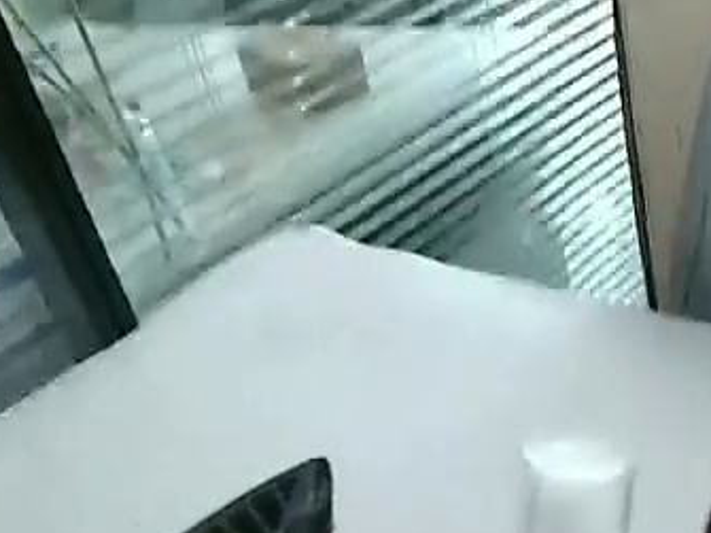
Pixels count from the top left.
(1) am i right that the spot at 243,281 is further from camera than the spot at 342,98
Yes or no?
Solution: no
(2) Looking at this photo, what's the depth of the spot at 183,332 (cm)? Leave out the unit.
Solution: 76.7
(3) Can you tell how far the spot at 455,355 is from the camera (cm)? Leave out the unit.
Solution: 64.1
